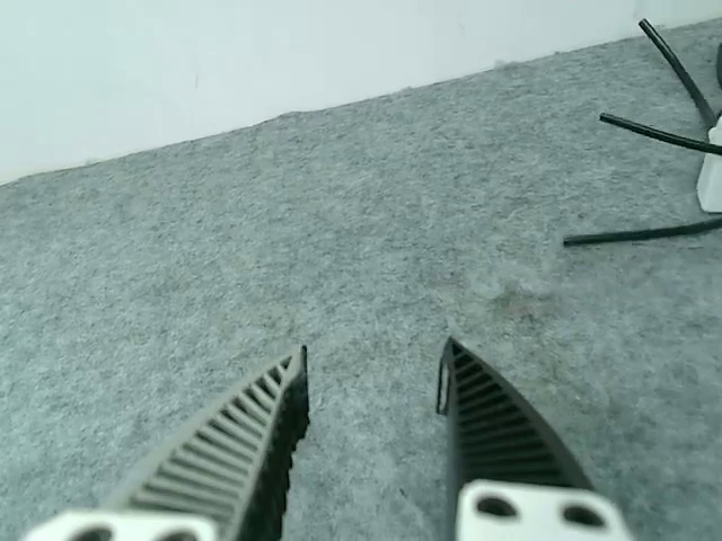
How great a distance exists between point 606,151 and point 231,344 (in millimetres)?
258

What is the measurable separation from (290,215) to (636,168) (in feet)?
0.722

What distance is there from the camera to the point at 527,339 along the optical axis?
0.792 feet

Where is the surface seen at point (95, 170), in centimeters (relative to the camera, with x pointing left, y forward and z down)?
(24.0, 46.6, -9.1)

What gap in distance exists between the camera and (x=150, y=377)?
0.279 m

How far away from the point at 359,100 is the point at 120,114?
21.1cm

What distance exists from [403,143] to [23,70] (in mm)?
320

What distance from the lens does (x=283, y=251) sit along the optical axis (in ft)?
1.073

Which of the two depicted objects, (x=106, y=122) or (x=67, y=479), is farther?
(x=106, y=122)

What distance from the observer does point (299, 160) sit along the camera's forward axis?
400mm

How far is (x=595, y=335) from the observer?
0.771ft

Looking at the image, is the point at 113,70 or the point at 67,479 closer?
the point at 67,479

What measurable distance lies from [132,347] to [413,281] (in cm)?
16.8

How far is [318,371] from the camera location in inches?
10.08

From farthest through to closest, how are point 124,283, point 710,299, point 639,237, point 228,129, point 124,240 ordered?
1. point 228,129
2. point 124,240
3. point 124,283
4. point 639,237
5. point 710,299

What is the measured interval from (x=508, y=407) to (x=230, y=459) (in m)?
0.054

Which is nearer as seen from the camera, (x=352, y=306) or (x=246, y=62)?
(x=352, y=306)

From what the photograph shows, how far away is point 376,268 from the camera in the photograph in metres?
0.298

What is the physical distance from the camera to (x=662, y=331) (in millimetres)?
228

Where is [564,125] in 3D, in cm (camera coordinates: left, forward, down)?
(-14.2, 35.2, -10.0)

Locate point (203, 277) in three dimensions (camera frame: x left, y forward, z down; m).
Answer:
(0.100, 0.328, 0.004)

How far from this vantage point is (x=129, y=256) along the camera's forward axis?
0.363m

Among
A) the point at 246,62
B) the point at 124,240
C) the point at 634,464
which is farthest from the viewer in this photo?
the point at 246,62
